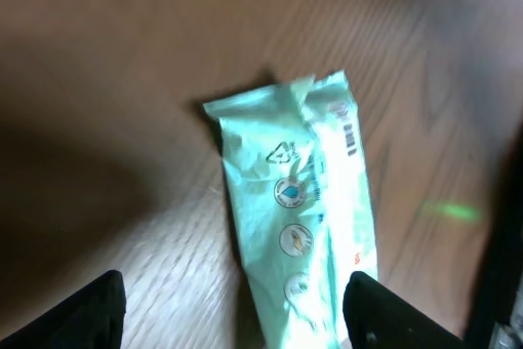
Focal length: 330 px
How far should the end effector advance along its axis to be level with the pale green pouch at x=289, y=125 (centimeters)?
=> 6.0
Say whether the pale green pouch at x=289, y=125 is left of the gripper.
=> no
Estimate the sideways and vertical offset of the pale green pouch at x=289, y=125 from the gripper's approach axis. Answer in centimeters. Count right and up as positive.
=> [2.4, 2.9]
